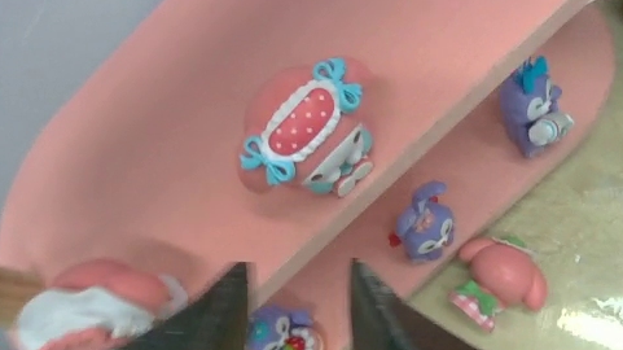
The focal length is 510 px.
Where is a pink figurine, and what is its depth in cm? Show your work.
Location: (507, 278)
Opposite edges: (449, 298), (534, 262)
Span in pixels = √((534 − 449)² + (298 − 262)²) = 92 px
True span ≈ 5.8 cm
Distance = focal length × true span ÷ span in pixels = 510 × 5.8 ÷ 92 = 32.2 cm
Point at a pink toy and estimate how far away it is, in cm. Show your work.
Location: (308, 139)
Opposite edges: (245, 127), (365, 127)
Span in pixels = 365 − 245 = 120 px
True span ≈ 4.1 cm
Distance = focal length × true span ÷ span in pixels = 510 × 4.1 ÷ 120 = 17.4 cm
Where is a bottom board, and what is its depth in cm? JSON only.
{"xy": [483, 170], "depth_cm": 35.4}
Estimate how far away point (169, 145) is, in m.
0.256
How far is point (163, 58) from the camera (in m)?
0.276
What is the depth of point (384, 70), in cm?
21.7
